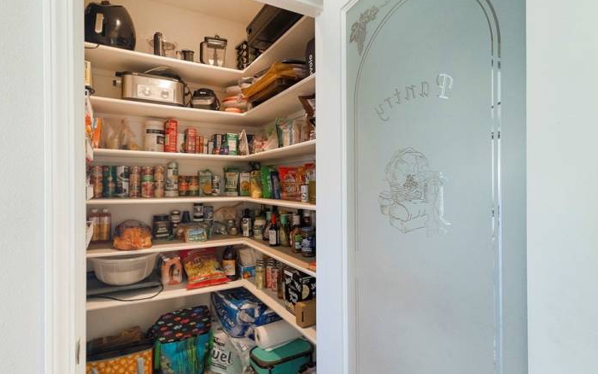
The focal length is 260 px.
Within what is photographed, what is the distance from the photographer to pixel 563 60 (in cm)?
39

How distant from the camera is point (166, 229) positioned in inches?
75.7

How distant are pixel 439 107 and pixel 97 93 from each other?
2141mm

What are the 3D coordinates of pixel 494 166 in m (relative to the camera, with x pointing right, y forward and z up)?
(0.37, 0.51, 0.04)

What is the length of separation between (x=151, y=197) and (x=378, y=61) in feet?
5.48

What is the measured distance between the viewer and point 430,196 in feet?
2.01

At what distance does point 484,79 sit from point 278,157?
1.52 metres

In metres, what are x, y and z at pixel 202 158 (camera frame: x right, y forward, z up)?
(-0.74, 1.96, 0.22)

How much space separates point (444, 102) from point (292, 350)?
161 cm

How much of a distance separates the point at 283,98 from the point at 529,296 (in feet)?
4.51

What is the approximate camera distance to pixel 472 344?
0.55 m

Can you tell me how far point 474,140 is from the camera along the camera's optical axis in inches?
21.2

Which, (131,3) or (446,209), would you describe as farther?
(131,3)

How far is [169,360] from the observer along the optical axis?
167 centimetres

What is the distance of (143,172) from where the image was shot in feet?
5.84

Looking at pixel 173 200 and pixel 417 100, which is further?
pixel 173 200

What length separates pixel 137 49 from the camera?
6.04 feet

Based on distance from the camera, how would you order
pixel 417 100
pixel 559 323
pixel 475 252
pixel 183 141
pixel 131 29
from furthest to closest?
pixel 183 141 > pixel 131 29 > pixel 417 100 > pixel 475 252 > pixel 559 323

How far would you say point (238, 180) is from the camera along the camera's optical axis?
212 centimetres

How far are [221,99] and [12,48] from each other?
1.69 m

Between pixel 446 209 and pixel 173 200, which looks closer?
pixel 446 209

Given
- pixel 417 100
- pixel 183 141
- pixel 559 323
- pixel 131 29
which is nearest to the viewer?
pixel 559 323

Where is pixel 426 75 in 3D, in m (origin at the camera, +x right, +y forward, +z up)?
(0.30, 0.62, 0.27)
